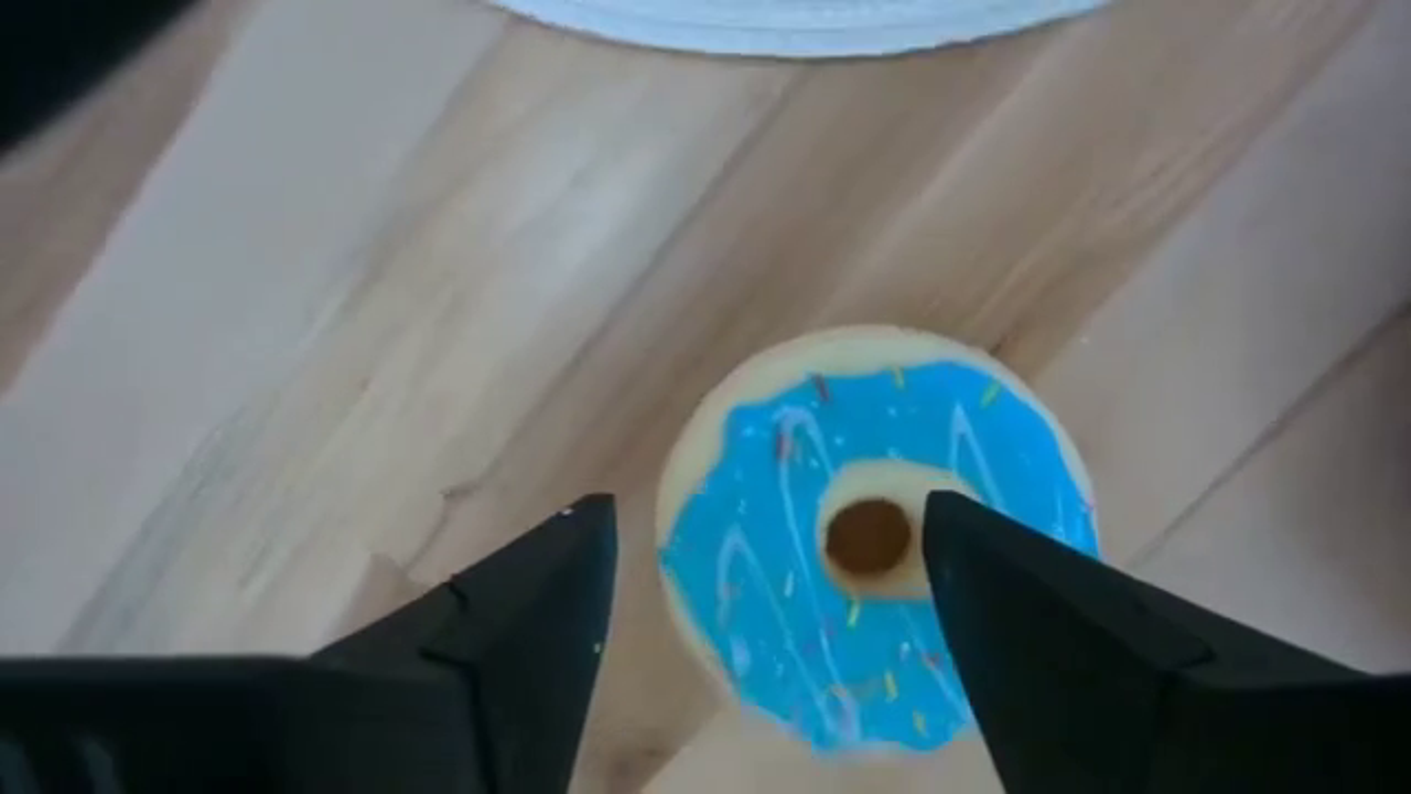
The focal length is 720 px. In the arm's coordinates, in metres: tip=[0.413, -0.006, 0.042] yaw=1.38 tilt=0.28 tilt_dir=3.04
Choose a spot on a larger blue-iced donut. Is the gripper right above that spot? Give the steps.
Larger blue-iced donut: at (871, 552)
Spot straight below the gripper: (771, 508)
Error right in the picture ≈ 0.019 m
Error up in the picture ≈ -0.009 m
Picture right, in the arm's axes = (cos(yaw), sin(yaw)) = (cos(1.38), sin(1.38)) = (0.190, 0.982)
Picture up, in the arm's axes = (-sin(yaw), cos(yaw)) = (-0.982, 0.190)
Move = error right × picture right + error up × picture up = 0.019 × (0.190, 0.982) + (-0.009) × (-0.982, 0.190) = (0.012, 0.017) m
New position = tip + move = (0.413, -0.006) + (0.012, 0.017) = (0.425, 0.011) m
Distance to move = √(0.012² + 0.017²) = 0.021 m
Lined up (within 0.02 m)? 0.021 ≥ 0.02, so no
